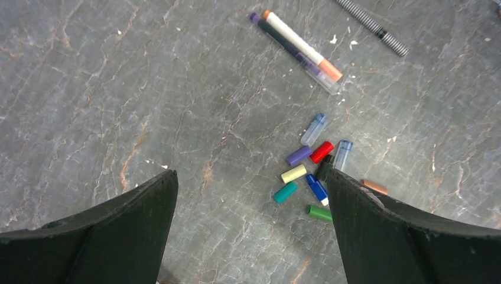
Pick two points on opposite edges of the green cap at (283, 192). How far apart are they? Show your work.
Real size ≈ 3.0 cm
Endpoints: (276, 200), (294, 183)
Size in the image = √((294 - 276)² + (200 - 183)²) = 25 px
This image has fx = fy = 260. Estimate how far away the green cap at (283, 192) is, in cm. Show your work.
Depth = focal length · real size / size in the image = 260 · 3.0 / 25 = 31.2 cm
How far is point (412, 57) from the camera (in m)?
0.312
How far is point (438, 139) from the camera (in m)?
0.311
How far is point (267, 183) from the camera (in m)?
0.323
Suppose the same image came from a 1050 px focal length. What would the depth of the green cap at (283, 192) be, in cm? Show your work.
Depth = focal length · real size / size in the image = 1050 · 3.0 / 25 = 126.0 cm
